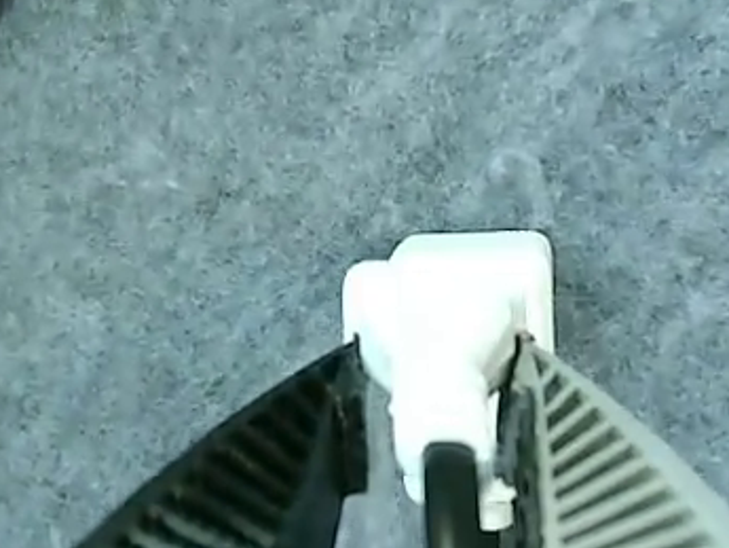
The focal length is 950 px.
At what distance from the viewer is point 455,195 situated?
0.605 feet

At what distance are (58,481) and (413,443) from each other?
12.3cm

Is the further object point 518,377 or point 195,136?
point 195,136

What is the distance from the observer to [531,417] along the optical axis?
11.4 centimetres

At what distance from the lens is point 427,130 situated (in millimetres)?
184

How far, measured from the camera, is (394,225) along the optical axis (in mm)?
188

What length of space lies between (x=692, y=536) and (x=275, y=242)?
0.12 metres

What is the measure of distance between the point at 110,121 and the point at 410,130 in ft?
0.20

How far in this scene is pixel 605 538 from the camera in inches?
3.62

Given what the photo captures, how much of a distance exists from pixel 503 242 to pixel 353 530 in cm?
7.0

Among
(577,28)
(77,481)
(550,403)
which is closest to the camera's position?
(550,403)

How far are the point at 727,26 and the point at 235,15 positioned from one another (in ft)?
0.31

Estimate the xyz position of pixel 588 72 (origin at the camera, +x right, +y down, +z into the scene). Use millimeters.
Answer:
(42, -38, 175)

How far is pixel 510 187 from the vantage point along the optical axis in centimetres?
18.1

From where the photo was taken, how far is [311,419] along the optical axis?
117 mm

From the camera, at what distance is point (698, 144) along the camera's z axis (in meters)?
0.17

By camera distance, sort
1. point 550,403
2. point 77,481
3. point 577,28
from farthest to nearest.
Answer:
point 77,481 > point 577,28 > point 550,403

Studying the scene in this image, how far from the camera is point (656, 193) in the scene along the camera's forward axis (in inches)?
6.90

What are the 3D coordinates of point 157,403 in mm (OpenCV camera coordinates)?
(-43, 27, 206)

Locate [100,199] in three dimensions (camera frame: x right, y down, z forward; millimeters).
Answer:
(-55, -15, 202)

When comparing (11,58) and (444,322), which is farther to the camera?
(11,58)

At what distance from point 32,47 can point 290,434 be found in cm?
12.4
